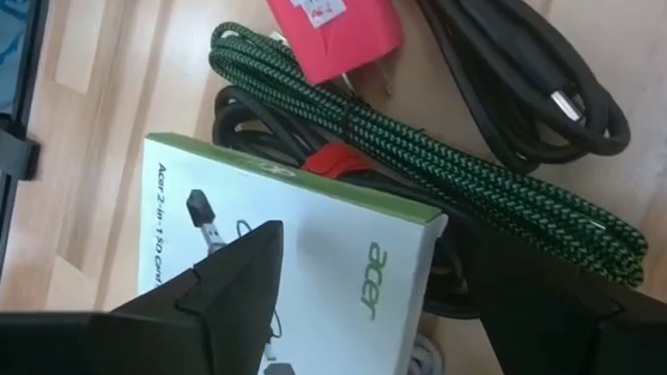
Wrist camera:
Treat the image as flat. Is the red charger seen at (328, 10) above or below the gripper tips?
above
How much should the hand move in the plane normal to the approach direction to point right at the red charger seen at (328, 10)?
left by 13 millimetres, up by 59 millimetres
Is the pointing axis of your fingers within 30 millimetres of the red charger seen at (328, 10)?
nope
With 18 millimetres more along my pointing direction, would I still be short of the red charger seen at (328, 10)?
yep
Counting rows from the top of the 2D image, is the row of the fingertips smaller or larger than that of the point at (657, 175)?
larger
